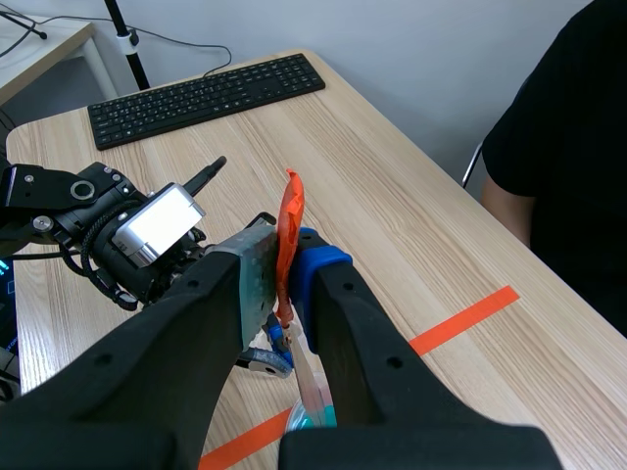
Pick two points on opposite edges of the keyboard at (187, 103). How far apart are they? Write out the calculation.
Physical size ≈ 41.7 cm
Edge pixels: (92, 128), (315, 70)
Size in the image = √((315 - 92)² + (128 - 70)²) = 230 px
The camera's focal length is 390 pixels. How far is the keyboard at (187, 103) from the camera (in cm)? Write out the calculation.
Distance = focal length × physical size / size in the image = 390 × 41.7 / 230 = 70.7 cm
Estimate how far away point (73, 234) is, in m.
0.277
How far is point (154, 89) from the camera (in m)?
0.708
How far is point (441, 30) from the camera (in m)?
0.748
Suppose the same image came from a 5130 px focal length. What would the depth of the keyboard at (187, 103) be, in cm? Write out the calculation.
Distance = focal length × physical size / size in the image = 5130 × 41.7 / 230 = 930.1 cm
